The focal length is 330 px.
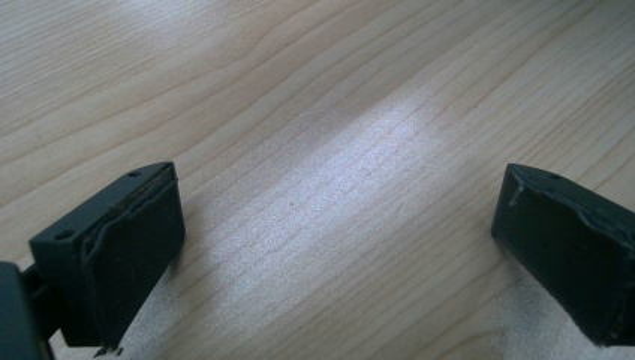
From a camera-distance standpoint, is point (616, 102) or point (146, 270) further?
point (616, 102)

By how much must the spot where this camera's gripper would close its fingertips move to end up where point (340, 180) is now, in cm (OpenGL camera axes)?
(-0.3, 0.2, 0.8)

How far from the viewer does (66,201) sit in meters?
0.099

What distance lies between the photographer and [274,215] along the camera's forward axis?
99mm

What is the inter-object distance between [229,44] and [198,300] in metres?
0.093

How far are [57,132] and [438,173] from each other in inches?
5.01

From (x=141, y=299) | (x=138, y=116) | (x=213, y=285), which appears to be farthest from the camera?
(x=138, y=116)

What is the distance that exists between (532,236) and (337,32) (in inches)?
3.89

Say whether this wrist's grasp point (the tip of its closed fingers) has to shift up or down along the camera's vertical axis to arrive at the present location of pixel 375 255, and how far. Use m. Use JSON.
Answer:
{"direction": "down", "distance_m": 0.020}

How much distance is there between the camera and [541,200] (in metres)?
0.068

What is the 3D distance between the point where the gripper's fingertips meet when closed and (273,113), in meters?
0.036

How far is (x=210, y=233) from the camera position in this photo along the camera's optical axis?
9.6 centimetres

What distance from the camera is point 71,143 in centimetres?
10.7

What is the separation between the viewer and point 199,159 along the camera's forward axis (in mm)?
106

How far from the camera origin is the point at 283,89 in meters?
0.117

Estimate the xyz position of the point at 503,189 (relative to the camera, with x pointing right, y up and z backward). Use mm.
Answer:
(46, -2, -80)

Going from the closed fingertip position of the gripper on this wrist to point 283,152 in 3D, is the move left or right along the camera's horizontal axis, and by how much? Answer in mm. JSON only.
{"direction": "left", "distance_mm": 21}

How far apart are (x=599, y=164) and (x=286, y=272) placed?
0.109 m

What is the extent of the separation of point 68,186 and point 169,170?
0.047 meters

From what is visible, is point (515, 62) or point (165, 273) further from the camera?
point (515, 62)

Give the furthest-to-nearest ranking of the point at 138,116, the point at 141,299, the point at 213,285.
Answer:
1. the point at 138,116
2. the point at 213,285
3. the point at 141,299

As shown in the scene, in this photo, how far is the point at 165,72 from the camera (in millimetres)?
119

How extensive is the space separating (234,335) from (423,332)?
51 mm

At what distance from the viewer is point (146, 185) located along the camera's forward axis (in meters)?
0.072

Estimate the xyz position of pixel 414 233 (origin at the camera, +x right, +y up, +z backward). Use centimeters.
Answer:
(2.9, -1.6, -9.8)

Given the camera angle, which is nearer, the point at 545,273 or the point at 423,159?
the point at 545,273

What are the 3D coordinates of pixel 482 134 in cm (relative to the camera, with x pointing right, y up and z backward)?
(5.7, 1.6, -11.1)
